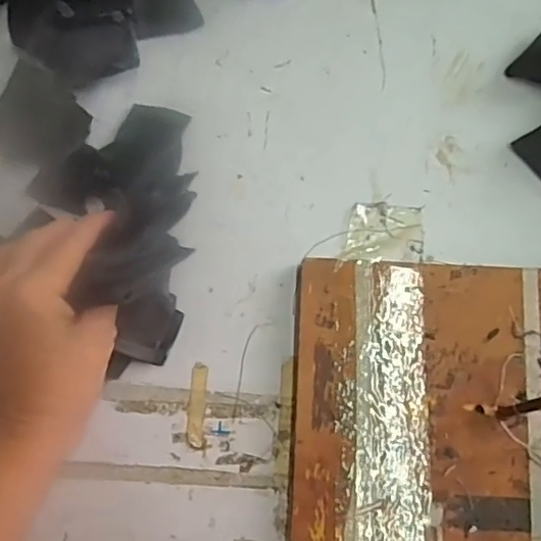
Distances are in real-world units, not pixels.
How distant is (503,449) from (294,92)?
264 millimetres

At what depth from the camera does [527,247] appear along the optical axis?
38.1cm

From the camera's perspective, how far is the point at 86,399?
0.315 m

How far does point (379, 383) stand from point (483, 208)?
0.450ft

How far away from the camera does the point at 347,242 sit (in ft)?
1.249

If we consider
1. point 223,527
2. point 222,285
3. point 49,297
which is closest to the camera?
point 49,297

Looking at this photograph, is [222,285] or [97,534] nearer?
[97,534]

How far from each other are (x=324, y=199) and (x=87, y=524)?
0.242 meters

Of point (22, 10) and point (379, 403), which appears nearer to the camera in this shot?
point (379, 403)

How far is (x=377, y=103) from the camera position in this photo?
411mm

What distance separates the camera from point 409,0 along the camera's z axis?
43.4 cm

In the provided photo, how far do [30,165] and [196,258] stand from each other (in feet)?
0.420

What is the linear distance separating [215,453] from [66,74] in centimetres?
25.8

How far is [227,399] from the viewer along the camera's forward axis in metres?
0.356

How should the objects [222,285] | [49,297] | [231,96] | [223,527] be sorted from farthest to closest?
1. [231,96]
2. [222,285]
3. [223,527]
4. [49,297]

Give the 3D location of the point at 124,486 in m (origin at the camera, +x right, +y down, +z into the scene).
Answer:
(-0.085, 0.125, 0.341)

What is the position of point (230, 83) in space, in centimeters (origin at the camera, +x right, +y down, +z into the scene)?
(-2.7, -12.6, 41.8)

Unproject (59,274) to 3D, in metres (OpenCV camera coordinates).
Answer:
(-0.108, 0.002, 0.309)

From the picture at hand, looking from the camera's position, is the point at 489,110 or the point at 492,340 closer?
the point at 492,340

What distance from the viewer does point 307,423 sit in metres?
0.338

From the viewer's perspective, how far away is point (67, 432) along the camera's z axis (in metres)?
0.307

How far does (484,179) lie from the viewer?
39.3cm

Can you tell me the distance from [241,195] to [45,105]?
0.141m
